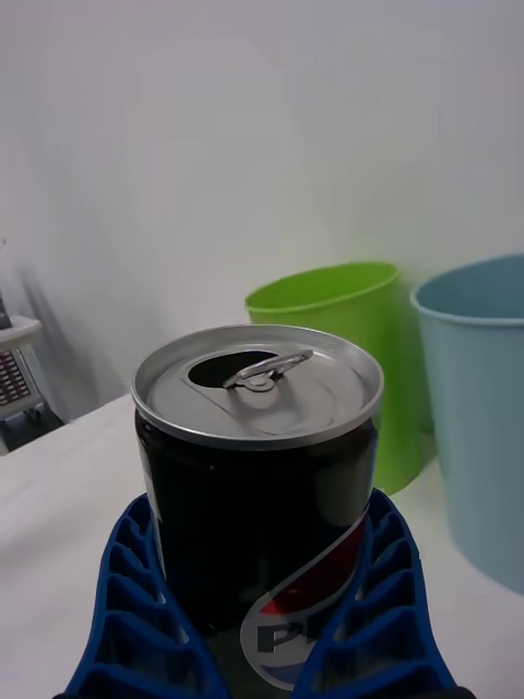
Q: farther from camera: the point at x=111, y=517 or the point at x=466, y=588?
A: the point at x=111, y=517
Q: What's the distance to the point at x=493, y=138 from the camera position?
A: 35.6 cm
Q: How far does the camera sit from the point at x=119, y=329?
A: 126.0 cm
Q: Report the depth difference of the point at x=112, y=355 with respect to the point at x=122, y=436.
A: 67.9 cm
